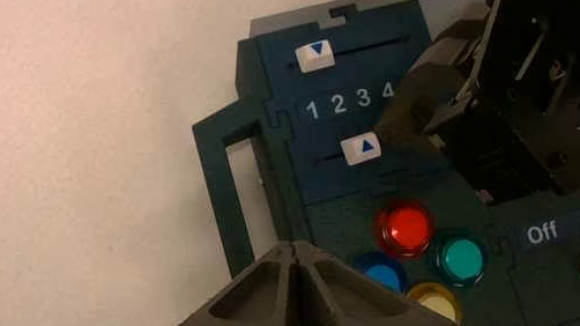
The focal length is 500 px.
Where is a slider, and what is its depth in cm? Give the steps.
Position in the image: (362, 148)
Opposite edges: (343, 154), (379, 142)
Apparent span = sqrt((379 - 343)^2 + (154 - 142)^2) = 38 px
True span ≈ 2.1 cm
Distance = focal length * true span / apparent span = 500 * 2.1 / 38 = 27.6 cm
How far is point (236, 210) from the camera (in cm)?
26.8
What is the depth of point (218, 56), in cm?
36.9
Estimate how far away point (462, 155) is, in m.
0.163
